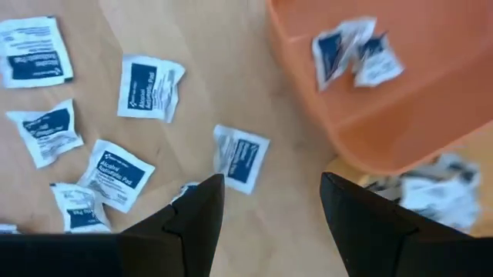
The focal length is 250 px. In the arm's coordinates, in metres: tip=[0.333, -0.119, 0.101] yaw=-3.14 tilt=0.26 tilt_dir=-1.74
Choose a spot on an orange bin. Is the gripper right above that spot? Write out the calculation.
Orange bin: at (431, 115)
Where the gripper would land: (254, 149)
Offset right in the image: about 0.121 m
Offset up in the image: about 0.030 m
Image right, in the arm's axes = (cos(yaw), sin(yaw)) = (cos(-3.14), sin(-3.14)) = (-1.000, -0.002)
Image up, in the arm's axes = (-sin(yaw), cos(yaw)) = (0.002, -1.000)
Move = offset right * image right + offset up * image up = 0.121 * (-1.000, -0.002) + 0.030 * (0.002, -1.000) = (-0.121, -0.030) m
Target = tip + move = (0.333, -0.119) + (-0.121, -0.030) = (0.212, -0.149) m
Distance to move = sqrt((-0.121)^2 + (-0.030)^2) = 0.125 m
Lined up (within 0.02 m)? 0.125 >= 0.02, so no
